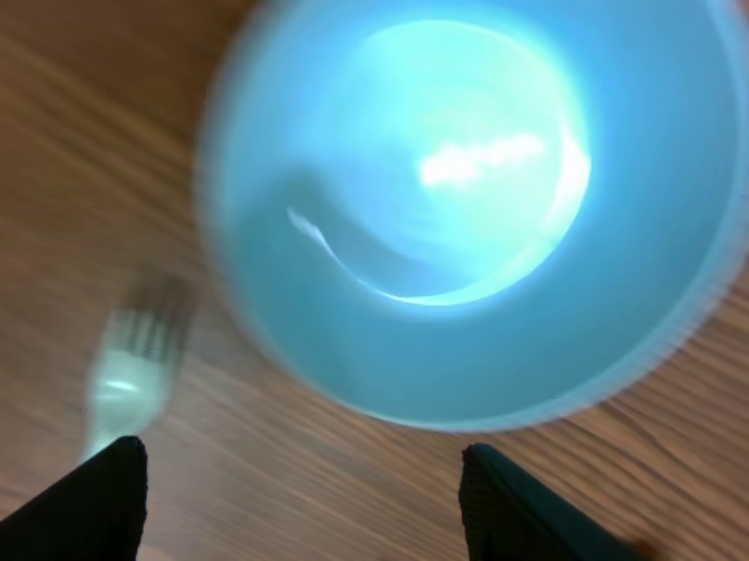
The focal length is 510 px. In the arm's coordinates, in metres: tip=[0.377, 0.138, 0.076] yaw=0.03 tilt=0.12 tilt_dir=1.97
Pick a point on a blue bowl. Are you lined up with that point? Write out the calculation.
Blue bowl: at (476, 203)
Where the gripper would land: (314, 326)
Offset right in the picture ~ 0.049 m
Offset up in the picture ~ 0.035 m
Picture right, in the arm's axes = (cos(yaw), sin(yaw)) = (cos(0.03), sin(0.03)) = (1.000, 0.030)
Picture up, in the arm's axes = (-sin(yaw), cos(yaw)) = (-0.030, 1.000)
Move = offset right * picture right + offset up * picture up = 0.049 * (1.000, 0.030) + 0.035 * (-0.030, 1.000) = (0.048, 0.036) m
Target = tip + move = (0.377, 0.138) + (0.048, 0.036) = (0.425, 0.174) m
Length of the move = sqrt(0.048**2 + 0.036**2) = 0.060 m
Lined up (within 0.02 m)? 0.060 >= 0.02, so no
